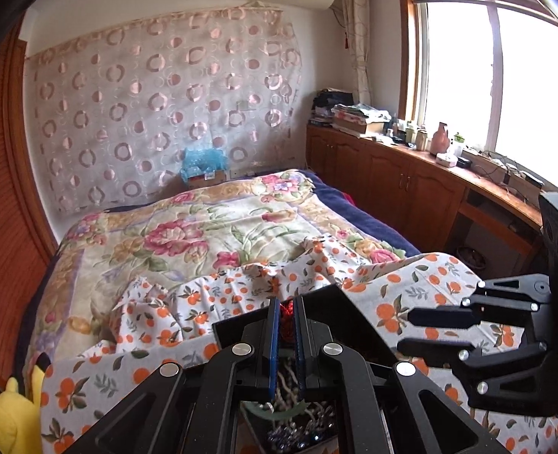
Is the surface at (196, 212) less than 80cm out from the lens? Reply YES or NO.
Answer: NO.
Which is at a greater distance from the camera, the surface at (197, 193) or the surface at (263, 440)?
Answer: The surface at (197, 193).
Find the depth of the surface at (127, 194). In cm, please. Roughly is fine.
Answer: 161cm.
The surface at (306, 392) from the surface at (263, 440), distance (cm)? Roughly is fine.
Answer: 13cm.
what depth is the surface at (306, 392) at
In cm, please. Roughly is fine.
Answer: 6cm.
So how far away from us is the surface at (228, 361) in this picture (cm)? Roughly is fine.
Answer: 7cm.
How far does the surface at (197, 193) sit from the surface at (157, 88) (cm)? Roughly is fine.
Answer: 100cm.
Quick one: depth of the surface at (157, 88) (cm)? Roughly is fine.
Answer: 135cm.
